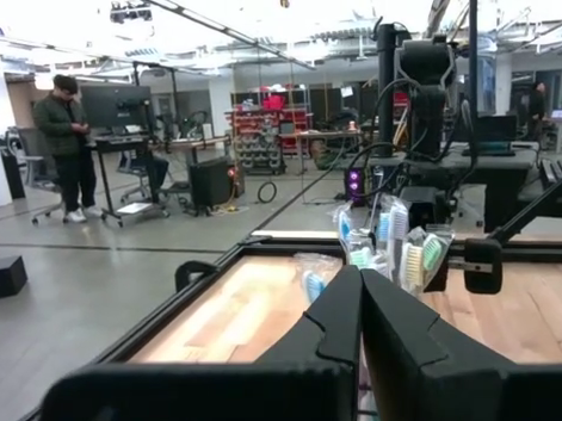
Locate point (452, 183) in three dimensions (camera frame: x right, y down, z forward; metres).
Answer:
(0.230, -0.037, 0.496)

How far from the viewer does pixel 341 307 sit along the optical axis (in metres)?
0.078

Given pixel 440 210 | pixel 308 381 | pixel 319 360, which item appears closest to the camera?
pixel 308 381

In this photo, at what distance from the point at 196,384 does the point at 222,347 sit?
53.6cm

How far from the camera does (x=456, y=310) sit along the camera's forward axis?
0.551 metres

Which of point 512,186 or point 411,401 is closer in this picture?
point 411,401

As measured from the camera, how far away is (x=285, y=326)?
57.0 cm

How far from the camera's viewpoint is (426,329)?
6.6 cm

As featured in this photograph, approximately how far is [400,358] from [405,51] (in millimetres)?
606

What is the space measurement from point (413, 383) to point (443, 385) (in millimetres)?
12

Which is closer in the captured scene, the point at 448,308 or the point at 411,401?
the point at 411,401

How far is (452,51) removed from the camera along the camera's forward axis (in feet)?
1.879

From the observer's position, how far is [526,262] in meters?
0.670

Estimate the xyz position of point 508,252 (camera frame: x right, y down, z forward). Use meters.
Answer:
(0.434, 0.080, 0.688)

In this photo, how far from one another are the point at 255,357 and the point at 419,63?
1.604ft

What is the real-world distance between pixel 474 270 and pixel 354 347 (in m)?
0.436

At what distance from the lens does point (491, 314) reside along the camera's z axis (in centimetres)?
52.8

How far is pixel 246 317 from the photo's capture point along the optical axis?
60.8 cm

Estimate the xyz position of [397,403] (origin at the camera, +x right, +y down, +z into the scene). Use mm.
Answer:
(22, 36, 68)

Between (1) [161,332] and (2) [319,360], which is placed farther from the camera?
(1) [161,332]

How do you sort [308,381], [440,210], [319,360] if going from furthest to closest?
[440,210], [319,360], [308,381]

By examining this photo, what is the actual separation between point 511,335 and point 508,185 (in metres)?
0.595

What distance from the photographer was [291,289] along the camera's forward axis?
2.252 feet
